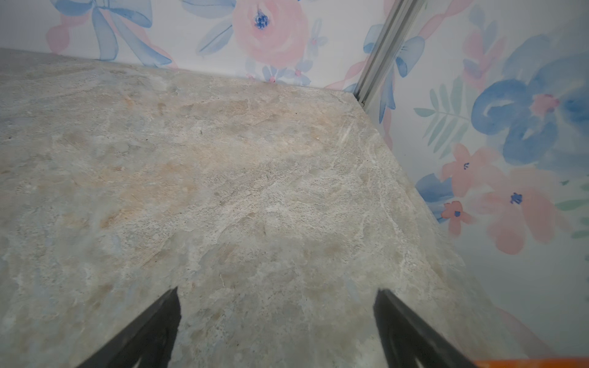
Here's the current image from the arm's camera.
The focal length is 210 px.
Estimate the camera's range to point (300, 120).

14.0 inches

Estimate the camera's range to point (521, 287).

9.4 inches

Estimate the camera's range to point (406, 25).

15.5 inches

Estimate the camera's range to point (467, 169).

11.6 inches

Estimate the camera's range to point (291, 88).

16.4 inches

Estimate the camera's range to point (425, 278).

8.7 inches

